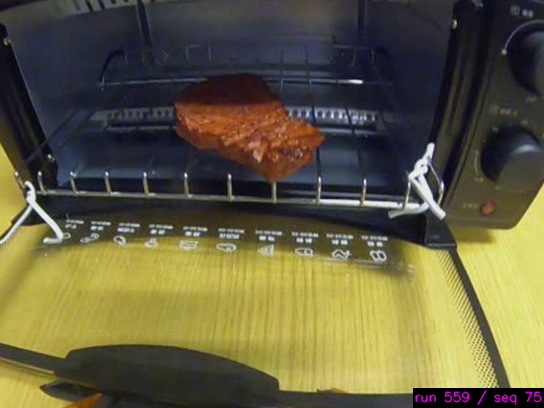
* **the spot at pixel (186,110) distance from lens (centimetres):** 19.1
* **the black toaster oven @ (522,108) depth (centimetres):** 17.8
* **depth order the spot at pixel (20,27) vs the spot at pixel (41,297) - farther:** spot at pixel (41,297)
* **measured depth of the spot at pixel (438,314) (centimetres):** 20.5
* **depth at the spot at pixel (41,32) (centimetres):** 19.3
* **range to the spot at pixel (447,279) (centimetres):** 22.5
